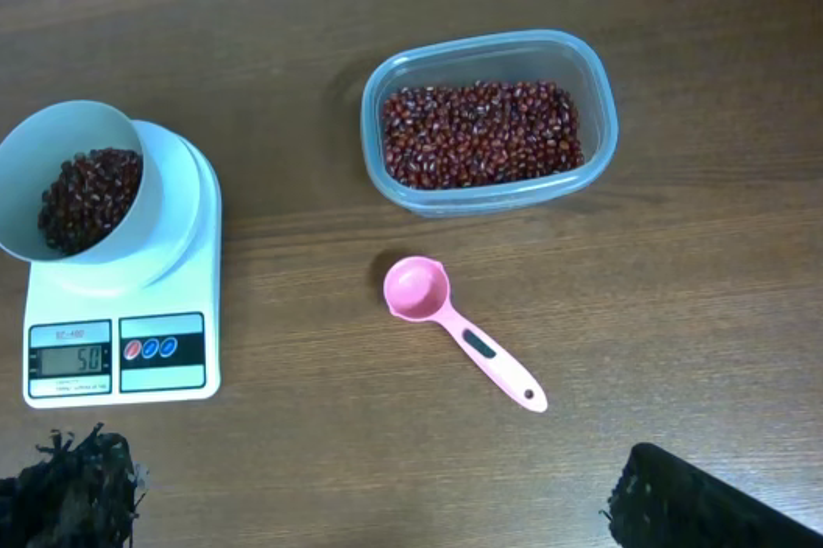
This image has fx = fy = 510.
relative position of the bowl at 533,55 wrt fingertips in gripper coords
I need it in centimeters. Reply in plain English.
My fingers reach the bowl at 533,55 once I move 10.3 centimetres to the right, 6.8 centimetres up and 31.3 centimetres forward.
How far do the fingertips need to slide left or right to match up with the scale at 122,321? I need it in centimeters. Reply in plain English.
Seen from the wrist camera, the scale at 122,321 is offset from the fingertips by 19.8 centimetres to the left.
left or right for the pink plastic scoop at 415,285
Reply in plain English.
To center on the pink plastic scoop at 415,285, the arm must translate right.
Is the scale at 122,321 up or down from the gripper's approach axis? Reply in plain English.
To aim directly at the scale at 122,321, the end effector must shift, in its own frame, down.
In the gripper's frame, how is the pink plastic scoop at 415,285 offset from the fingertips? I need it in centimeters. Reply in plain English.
The hand-frame displacement from the fingertips to the pink plastic scoop at 415,285 is 2.3 centimetres to the right, 8.9 centimetres down and 26.9 centimetres forward.
